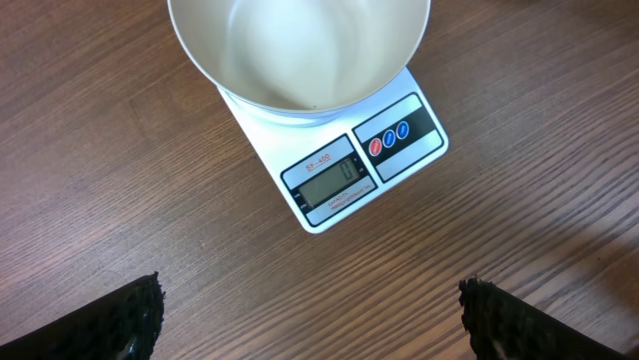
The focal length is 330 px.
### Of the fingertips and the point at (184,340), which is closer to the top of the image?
The fingertips

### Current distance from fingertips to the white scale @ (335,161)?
Approximately 192 millimetres

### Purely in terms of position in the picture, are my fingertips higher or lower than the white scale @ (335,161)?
Lower

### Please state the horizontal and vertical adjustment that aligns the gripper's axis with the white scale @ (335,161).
Right 14 millimetres and down 36 millimetres

